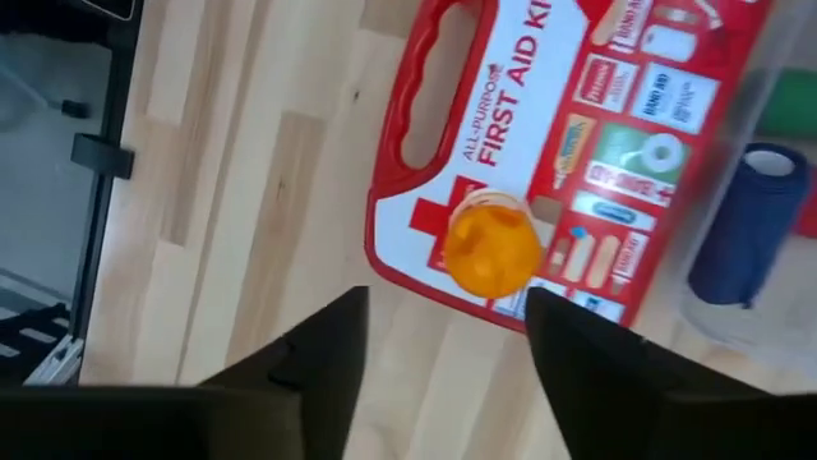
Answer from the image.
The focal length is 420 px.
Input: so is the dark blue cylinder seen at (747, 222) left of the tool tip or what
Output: No.
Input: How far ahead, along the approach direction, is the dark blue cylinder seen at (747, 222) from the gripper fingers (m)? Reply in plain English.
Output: 0.109m or so.
